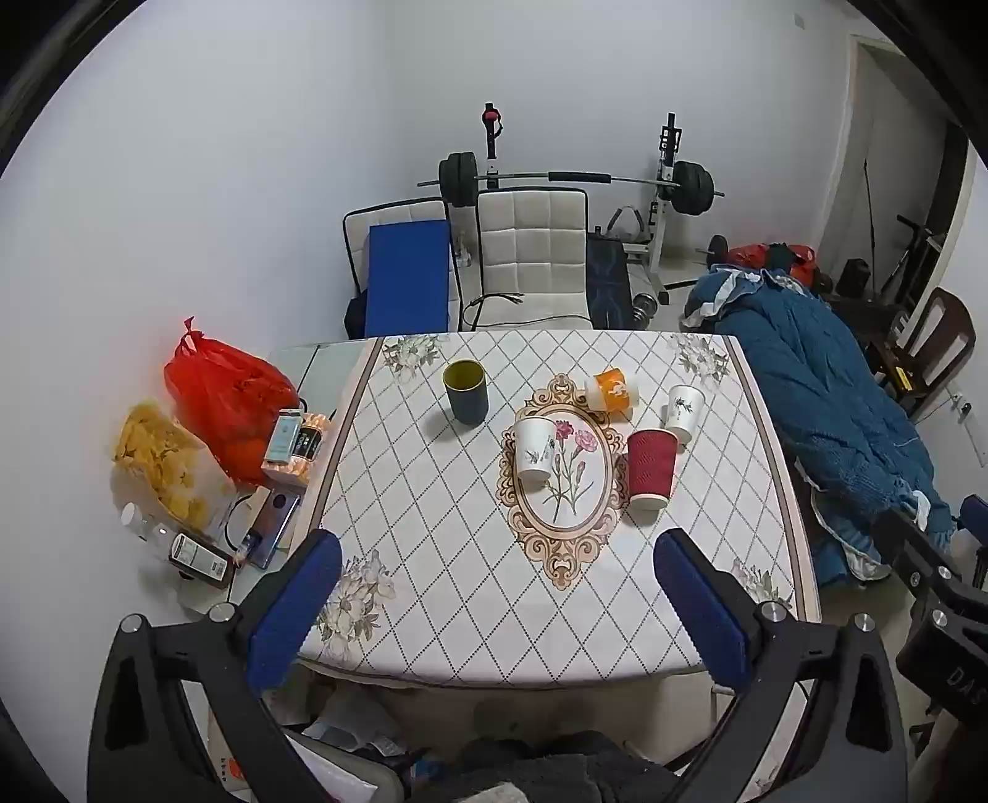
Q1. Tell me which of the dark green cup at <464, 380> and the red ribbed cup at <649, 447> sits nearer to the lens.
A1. red ribbed cup

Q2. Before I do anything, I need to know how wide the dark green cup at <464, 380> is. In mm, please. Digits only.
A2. 65

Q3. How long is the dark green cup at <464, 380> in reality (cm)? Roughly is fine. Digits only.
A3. 12

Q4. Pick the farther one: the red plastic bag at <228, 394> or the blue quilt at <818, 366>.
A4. blue quilt

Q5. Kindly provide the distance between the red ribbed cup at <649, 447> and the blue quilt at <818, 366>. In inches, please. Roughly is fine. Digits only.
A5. 52

